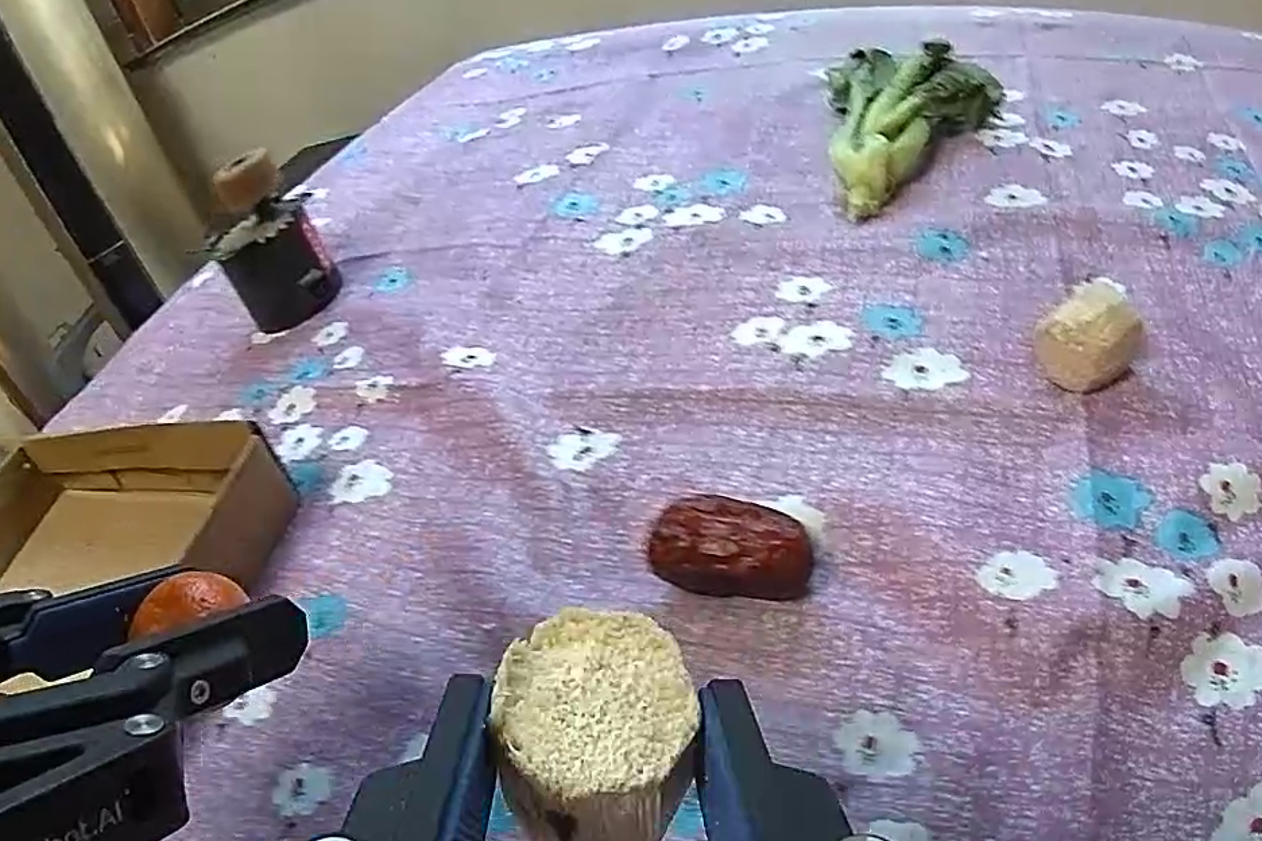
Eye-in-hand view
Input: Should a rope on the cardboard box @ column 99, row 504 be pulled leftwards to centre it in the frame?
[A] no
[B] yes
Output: A
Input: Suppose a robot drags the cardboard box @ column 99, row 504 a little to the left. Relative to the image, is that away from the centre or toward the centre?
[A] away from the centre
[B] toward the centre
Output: A
